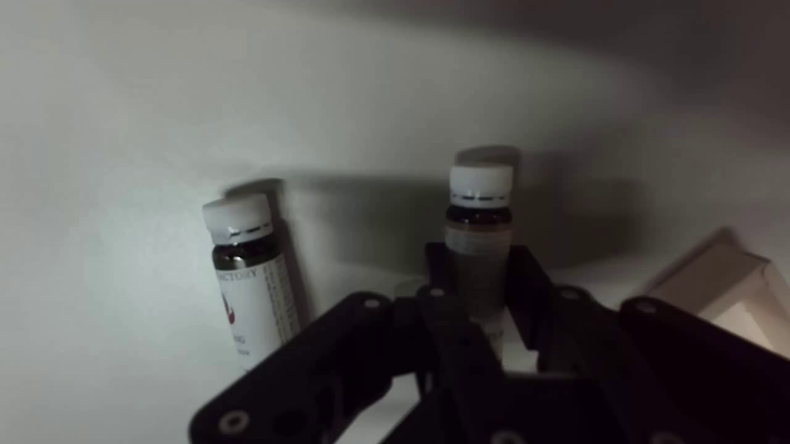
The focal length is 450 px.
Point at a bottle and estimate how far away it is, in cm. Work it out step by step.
Location: (245, 254)
Opposite edges: (219, 288), (286, 272)
Apparent size = sqrt((286 - 219)^2 + (288 - 272)^2) = 69 px
Physical size: about 2.3 cm
Distance from the camera = focal length * physical size / apparent size = 450 * 2.3 / 69 = 15.0 cm
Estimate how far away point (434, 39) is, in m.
0.162
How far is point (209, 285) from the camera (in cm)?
17.8
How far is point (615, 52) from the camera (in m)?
0.167
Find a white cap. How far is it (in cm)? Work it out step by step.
Location: (237, 216)
Opposite edges: (206, 225), (270, 212)
Apparent size = sqrt((270 - 206)^2 + (225 - 212)^2) = 65 px
Physical size: about 2.1 cm
Distance from the camera = focal length * physical size / apparent size = 450 * 2.1 / 65 = 14.5 cm
